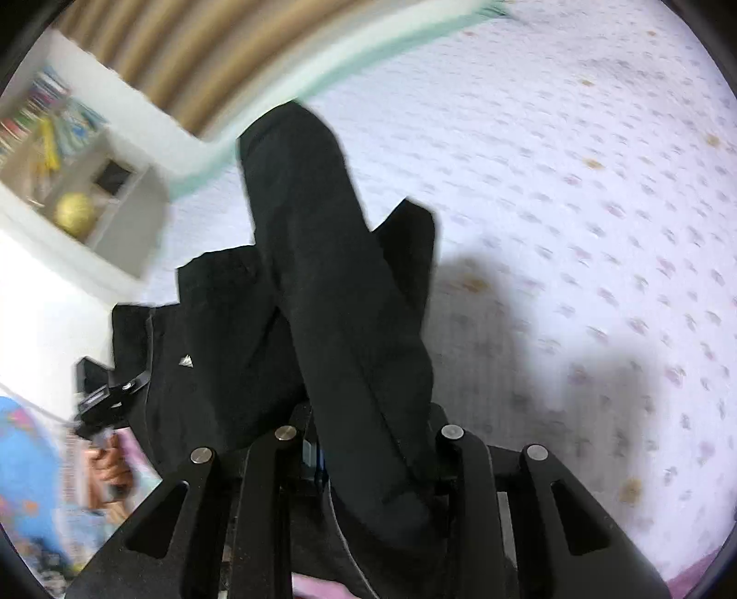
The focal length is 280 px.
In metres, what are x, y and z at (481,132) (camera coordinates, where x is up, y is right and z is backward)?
(0.228, 0.142, -0.290)

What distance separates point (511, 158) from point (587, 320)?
19.3cm

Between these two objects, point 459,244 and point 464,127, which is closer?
point 459,244

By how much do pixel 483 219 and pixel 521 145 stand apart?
0.118 m

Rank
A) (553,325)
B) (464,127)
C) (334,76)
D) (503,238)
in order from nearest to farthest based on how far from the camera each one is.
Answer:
(553,325), (503,238), (464,127), (334,76)

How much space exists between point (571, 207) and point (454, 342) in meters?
0.163

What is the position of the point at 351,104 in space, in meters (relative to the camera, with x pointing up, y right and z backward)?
(0.502, -0.046, -0.560)

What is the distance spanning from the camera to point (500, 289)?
0.654 ft

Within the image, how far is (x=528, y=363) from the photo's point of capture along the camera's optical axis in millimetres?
164

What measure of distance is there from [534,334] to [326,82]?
0.972m

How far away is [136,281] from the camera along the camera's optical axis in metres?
0.919

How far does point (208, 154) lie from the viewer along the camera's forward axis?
1.016 m

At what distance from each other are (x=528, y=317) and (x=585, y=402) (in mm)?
73

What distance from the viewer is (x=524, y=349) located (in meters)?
0.169

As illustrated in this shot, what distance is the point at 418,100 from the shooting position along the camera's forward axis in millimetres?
412

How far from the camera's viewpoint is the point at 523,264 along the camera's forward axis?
0.658 ft

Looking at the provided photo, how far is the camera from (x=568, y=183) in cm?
19.8

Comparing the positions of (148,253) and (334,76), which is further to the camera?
(148,253)

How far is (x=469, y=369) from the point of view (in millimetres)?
184

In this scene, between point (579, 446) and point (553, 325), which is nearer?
point (579, 446)

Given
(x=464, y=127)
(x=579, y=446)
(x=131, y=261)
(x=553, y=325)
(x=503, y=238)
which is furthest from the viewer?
(x=131, y=261)

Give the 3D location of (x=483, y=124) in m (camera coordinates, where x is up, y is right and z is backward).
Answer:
(0.244, 0.149, -0.293)

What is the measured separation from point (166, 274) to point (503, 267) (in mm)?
1134
